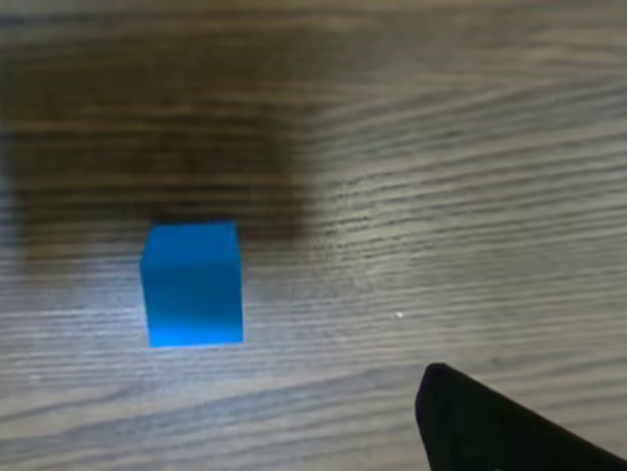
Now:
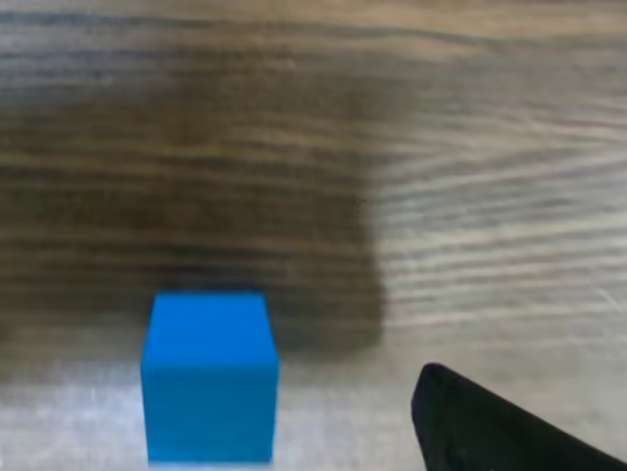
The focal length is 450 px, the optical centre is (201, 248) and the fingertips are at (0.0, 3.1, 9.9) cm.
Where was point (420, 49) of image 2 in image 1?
[333, 22]
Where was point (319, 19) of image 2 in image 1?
[258, 6]
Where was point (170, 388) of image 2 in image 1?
[164, 285]
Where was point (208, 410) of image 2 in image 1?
[192, 299]
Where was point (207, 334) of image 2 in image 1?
[189, 246]
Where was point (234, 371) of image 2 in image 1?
[208, 267]
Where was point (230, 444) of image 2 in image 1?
[209, 325]
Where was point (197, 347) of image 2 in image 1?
[182, 253]
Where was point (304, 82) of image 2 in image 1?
[250, 53]
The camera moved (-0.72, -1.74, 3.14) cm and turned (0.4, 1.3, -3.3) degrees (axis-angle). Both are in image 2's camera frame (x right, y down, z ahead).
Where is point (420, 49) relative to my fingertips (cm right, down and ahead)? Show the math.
Same point in image 1: (333, 22)
Lens distortion: small
With the camera's turn undone = (333, 22) rotated by (-0.4, -1.3, 3.3) degrees = (334, 35)
Disparity in x = 334 - 420 = -86 px
Pixels from centre = 334 - 201 = 133 px
Depth = (focal length * move right - pixels from centre * move ahead) / disparity = (450 * (-0.72) - 133 * 3.14) / (-86) = (-324 - 417.62) / (-86) = -741.62 / (-86) = 8.6 cm
Right of the camera = (x - centre x) * depth / focal length = (420 - 201) * 8.6 / 450 = 4.2 cm
Down from the camera = (y - centre y) * depth / focal length = (49 - 248) * 8.6 / 450 = -3.8 cm
Offset = (right, down, depth) - fingertips = (4.2, -3.8, 8.6) - (0.0, 3.1, 9.9) = (4.2, -6.9, -1.3) cm
Between the fingers? no
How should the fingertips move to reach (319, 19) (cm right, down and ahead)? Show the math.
Same point in image 1: (258, 6)
Lens distortion: small
With the camera's turn undone = (258, 6) rotated by (-0.4, -1.3, 3.3) degrees = (261, 14)
Disparity in x = 261 - 319 = -58 px
Pixels from centre = 261 - 201 = 60 px
Depth = (focal length * move right - pixels from centre * move ahead) / disparity = (450 * (-0.72) - 60 * 3.14) / (-58) = (-324 - 188.4) / (-58) = -512.4 / (-58) = 8.8 cm
Right of the camera = (x - centre x) * depth / focal length = (319 - 201) * 8.8 / 450 = 2.3 cm
Down from the camera = (y - centre y) * depth / focal length = (19 - 248) * 8.8 / 450 = -4.5 cm
Offset = (right, down, depth) - fingertips = (2.3, -4.5, 8.8) - (0.0, 3.1, 9.9) = (2.3, -7.6, -1.1) cm
Between the fingers? no
